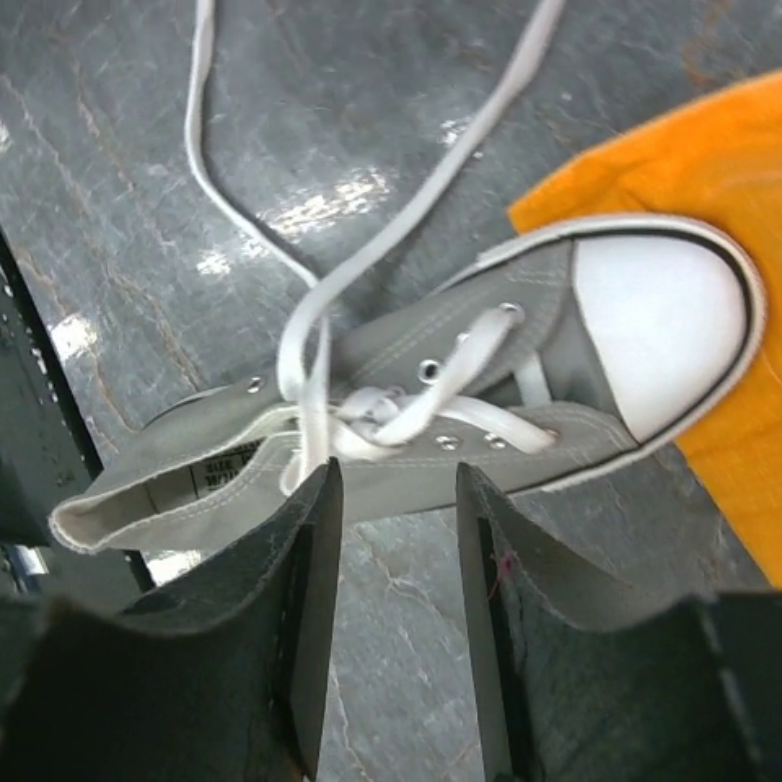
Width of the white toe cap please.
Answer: 4.7 cm.
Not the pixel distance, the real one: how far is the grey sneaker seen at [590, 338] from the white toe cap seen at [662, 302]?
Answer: 2.5 cm.
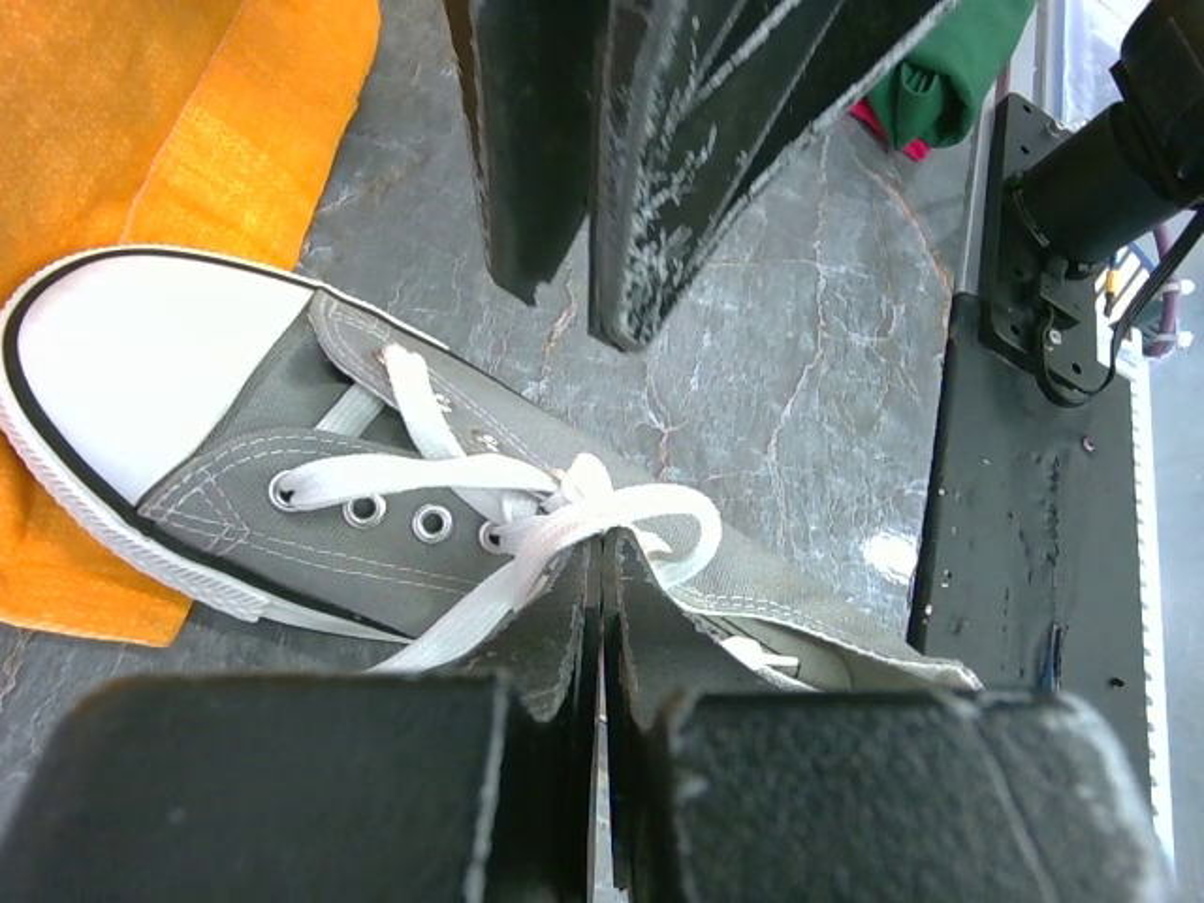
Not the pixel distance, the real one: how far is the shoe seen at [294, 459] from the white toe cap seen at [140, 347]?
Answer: 4.4 cm.
